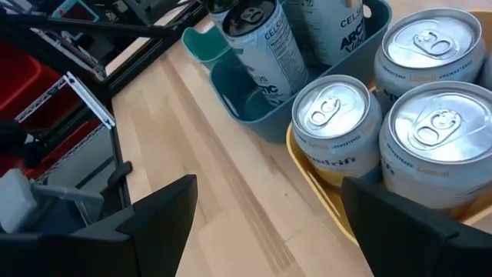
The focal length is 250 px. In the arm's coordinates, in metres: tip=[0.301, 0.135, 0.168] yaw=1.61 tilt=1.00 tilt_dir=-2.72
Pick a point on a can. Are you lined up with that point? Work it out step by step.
Can: at (431, 51)
Spot straight below the gripper: (349, 239)
Offset right in the image ≈ 0.094 m
Offset up in the image ≈ 0.093 m
Image right, in the arm's axes = (cos(yaw), sin(yaw)) = (cos(1.61), sin(1.61)) = (-0.039, 0.999)
Image up, in the arm's axes = (-sin(yaw), cos(yaw)) = (-0.999, -0.039)
Move = offset right · image right + offset up · image up = 0.094 · (-0.039, 0.999) + 0.093 · (-0.999, -0.039) = (-0.097, 0.090) m
Goal = tip + move = (0.301, 0.135) + (-0.097, 0.090) = (0.204, 0.225) m
Length of the move = √((-0.097)² + 0.090²) = 0.132 m
Lined up (within 0.02 m)? 0.132 ≥ 0.02, so no
